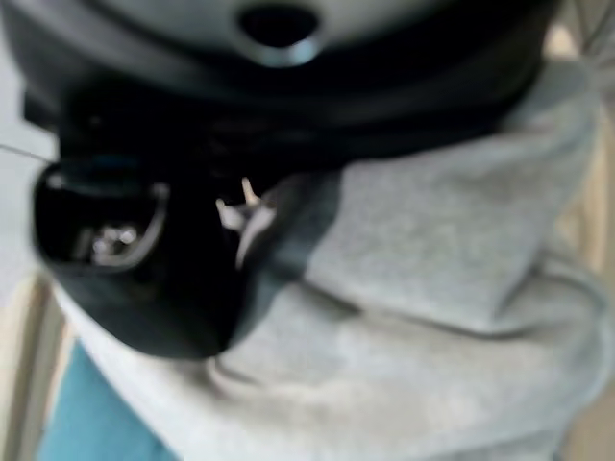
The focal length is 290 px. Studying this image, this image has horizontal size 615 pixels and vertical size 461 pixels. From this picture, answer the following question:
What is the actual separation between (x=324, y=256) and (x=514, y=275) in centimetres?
3.7

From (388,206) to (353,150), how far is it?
1.3 centimetres

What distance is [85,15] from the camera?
0.034 m

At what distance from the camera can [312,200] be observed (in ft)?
0.202

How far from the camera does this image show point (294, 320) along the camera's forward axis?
61 millimetres

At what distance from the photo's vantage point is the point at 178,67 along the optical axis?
3.8 centimetres

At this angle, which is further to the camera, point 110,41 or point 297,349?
point 297,349

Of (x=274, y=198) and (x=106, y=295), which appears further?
(x=274, y=198)

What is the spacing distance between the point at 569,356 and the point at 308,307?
5.1 cm

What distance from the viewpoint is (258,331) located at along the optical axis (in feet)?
0.208

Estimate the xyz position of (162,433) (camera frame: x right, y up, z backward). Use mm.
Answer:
(-34, -46, -69)

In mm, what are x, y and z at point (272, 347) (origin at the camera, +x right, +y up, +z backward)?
(-7, -23, -63)

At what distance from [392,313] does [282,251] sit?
2.7cm

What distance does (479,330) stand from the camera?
0.188ft

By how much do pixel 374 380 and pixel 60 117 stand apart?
0.073 meters

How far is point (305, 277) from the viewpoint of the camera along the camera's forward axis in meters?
0.063

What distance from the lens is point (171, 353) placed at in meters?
0.060

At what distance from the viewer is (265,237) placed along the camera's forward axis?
0.065 meters

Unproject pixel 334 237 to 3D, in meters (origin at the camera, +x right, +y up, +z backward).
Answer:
(0.006, 0.001, -0.060)
